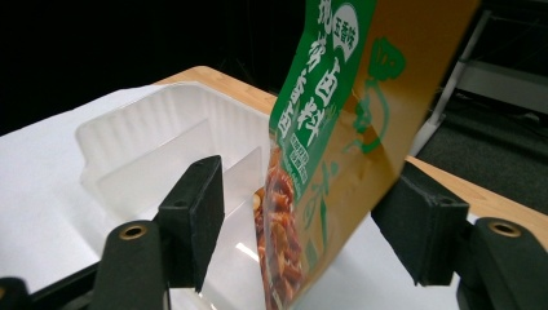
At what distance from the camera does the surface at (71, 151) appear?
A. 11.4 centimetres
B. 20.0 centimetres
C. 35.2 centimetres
C
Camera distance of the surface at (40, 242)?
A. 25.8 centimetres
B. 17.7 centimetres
A
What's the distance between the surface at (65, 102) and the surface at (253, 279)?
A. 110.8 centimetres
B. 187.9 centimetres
A
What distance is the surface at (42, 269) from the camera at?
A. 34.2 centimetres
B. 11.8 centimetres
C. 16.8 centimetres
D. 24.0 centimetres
D
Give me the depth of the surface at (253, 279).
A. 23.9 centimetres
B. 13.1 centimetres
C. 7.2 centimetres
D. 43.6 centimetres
A
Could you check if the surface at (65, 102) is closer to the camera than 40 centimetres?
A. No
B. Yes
A
